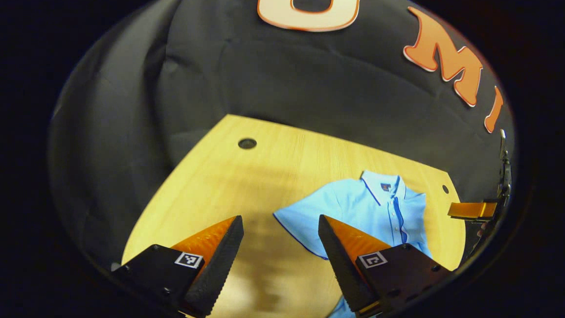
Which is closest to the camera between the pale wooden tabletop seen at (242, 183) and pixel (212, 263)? Pixel (212, 263) is in front.
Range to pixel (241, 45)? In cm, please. Depth: 34.5 cm.
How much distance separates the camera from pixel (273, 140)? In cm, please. About 51.0 cm from the camera.
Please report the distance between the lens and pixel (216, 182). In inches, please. Its depth is about 14.0 in.
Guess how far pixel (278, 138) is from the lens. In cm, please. 52.4 cm from the camera.
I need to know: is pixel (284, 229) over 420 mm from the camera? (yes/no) No
